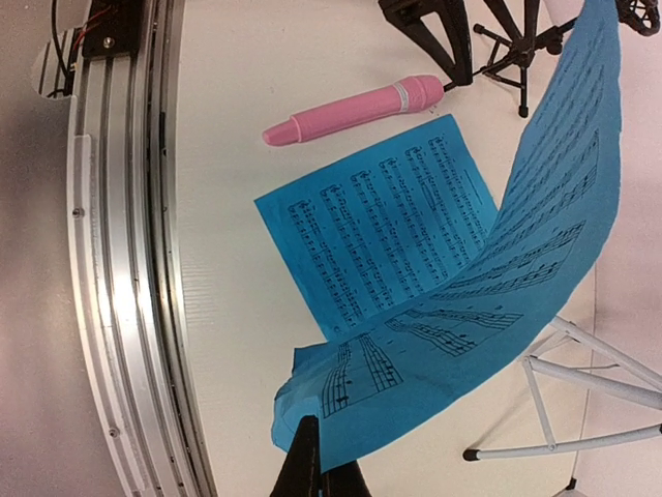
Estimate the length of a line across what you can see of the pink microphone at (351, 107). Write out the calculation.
True size ≈ 3.3 cm
Edge pixels: (349, 97), (356, 125)
Apparent size = √((356 − 349)² + (125 − 97)²) = 29 px
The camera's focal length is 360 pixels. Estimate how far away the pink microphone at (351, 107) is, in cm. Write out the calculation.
Distance = focal length × true size ÷ apparent size = 360 × 3.3 ÷ 29 = 41.0 cm
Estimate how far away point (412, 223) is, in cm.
43.1
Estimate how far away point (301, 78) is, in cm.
39.4
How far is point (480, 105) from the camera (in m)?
0.47
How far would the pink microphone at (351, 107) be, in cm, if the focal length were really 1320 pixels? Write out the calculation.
Distance = focal length × true size ÷ apparent size = 1320 × 3.3 ÷ 29 = 150.2 cm
